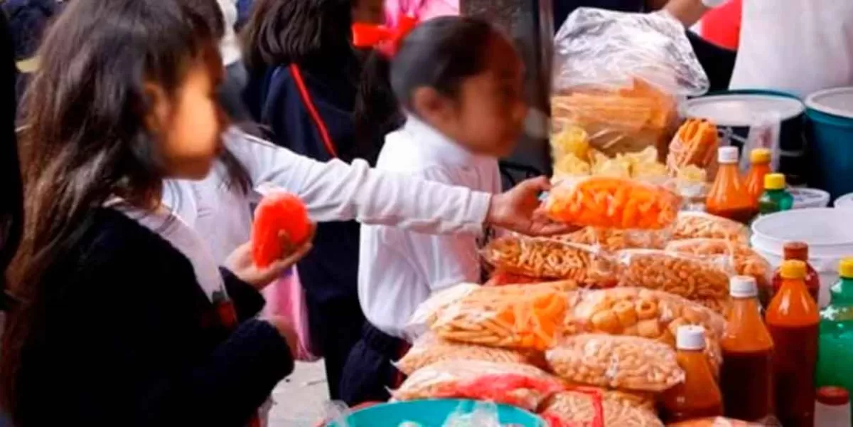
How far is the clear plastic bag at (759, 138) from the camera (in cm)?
273.2
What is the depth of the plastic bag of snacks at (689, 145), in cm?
259.8
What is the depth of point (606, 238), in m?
2.104
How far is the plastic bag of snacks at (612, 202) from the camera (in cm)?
206.6
